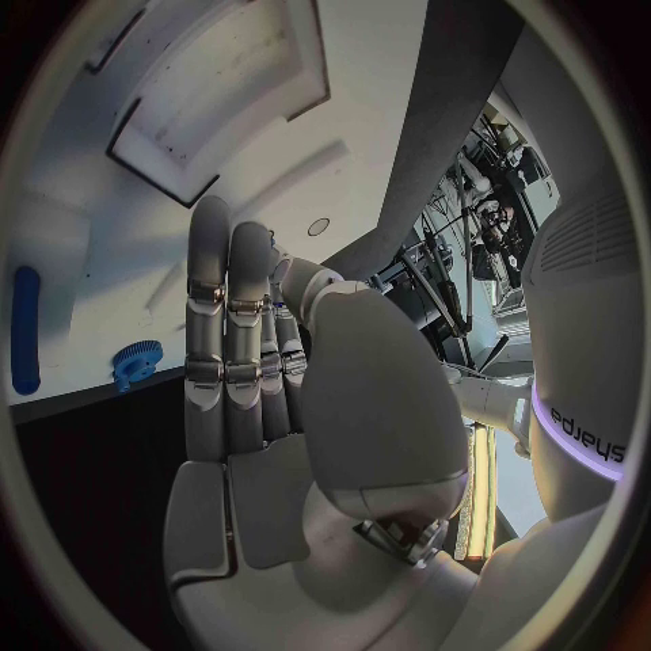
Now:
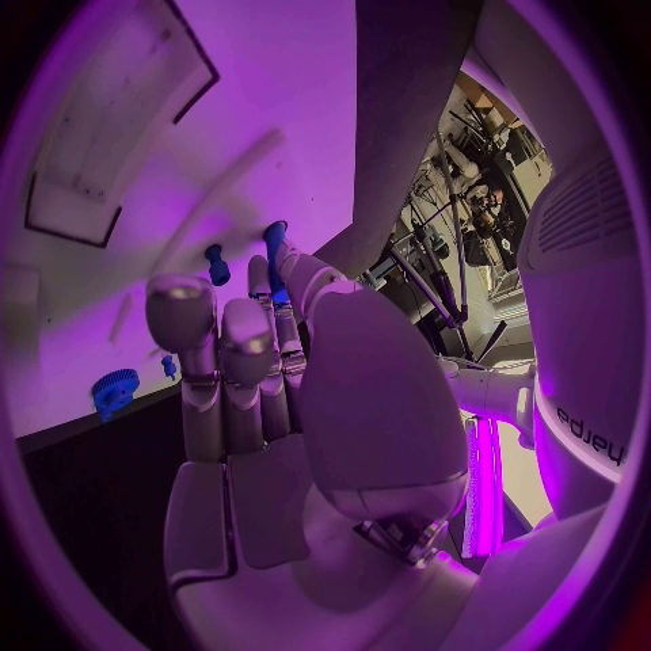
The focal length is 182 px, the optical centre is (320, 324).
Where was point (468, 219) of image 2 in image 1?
[477, 232]
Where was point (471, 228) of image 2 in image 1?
[479, 242]
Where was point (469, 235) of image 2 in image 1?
[477, 248]
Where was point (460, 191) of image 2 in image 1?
[471, 204]
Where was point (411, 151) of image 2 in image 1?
[434, 169]
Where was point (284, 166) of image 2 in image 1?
[340, 172]
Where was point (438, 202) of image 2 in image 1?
[448, 213]
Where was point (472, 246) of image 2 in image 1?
[479, 260]
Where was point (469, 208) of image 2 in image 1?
[479, 221]
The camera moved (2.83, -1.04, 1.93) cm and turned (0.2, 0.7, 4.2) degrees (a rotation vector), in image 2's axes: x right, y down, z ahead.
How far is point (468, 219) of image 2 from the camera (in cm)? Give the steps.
Same point in image 1: (477, 232)
Lens distortion: too large to triangulate
Depth by eye ≈ 193.9 cm
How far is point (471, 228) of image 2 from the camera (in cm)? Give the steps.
Same point in image 1: (479, 242)
Lens distortion: too large to triangulate
Depth by eye ≈ 195.0 cm
